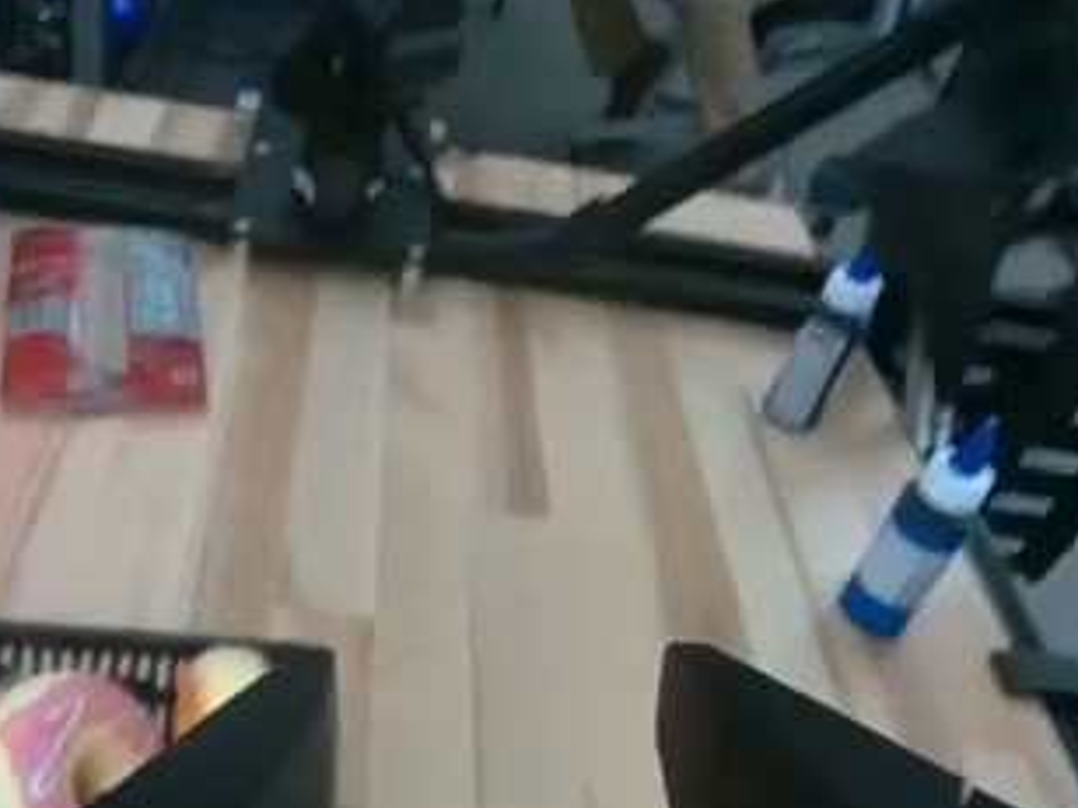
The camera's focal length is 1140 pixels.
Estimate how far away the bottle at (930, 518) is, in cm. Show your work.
True span ≈ 11.8 cm
Edge pixels: (858, 627), (996, 420)
Span in pixels = √((996 − 858)² + (627 − 420)²) = 249 px
Distance = focal length × true span / span in pixels = 1140 × 11.8 / 249 = 54.0 cm
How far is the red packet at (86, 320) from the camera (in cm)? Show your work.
True span ≈ 10.1 cm
Edge pixels: (8, 320), (197, 320)
Span in pixels = 197 − 8 = 189 px
Distance = focal length × true span / span in pixels = 1140 × 10.1 / 189 = 60.9 cm
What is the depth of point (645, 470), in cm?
62.7
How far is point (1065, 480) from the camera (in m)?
0.833
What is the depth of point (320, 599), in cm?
51.4
